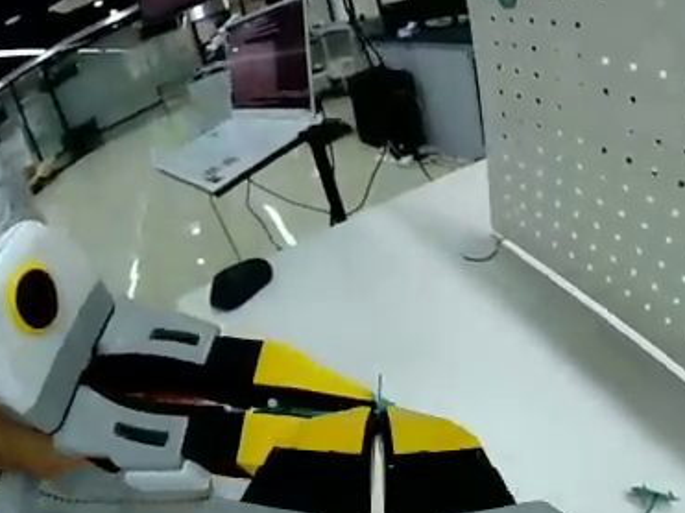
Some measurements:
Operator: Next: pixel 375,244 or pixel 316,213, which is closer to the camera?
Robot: pixel 375,244
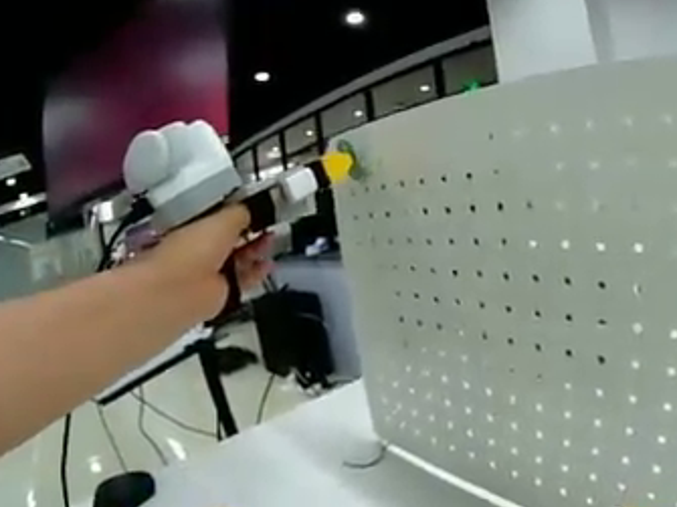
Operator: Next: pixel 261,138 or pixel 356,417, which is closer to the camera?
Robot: pixel 356,417
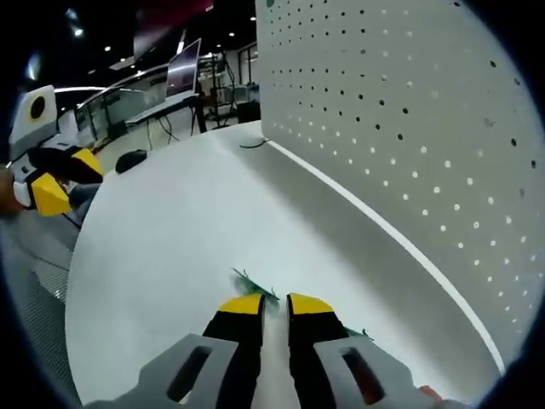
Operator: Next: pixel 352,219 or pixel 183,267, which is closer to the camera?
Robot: pixel 183,267
